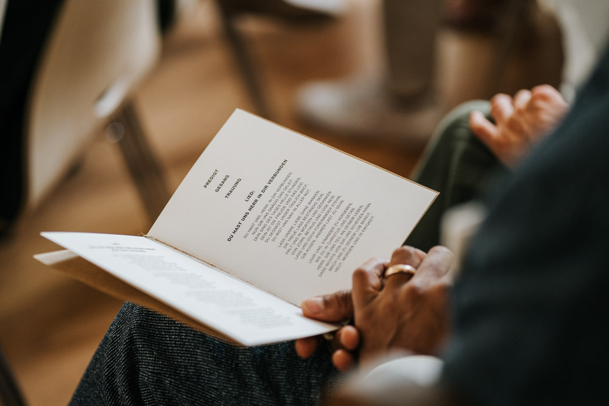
The Euclidean distance from the open booklet @ (254, 234) to the cream paper page @ (193, 288) measures 97mm.
From the viewpoint of this photo, the open booklet @ (254, 234) is 723mm away.
distance from the spot at (459, 143) to the spot at (106, 1) is roughly 463mm
The cream paper page @ (193, 288) has a depth from the camera of 644mm.
The estimated depth of the spot at (502, 216) from the camera is 505mm.
Measured in 3D, the distance from the spot at (217, 266) to the spot at (502, 216) is 292mm.
Between the spot at (217, 266) and the spot at (106, 1), the nearer to the camera turns out to be the spot at (217, 266).
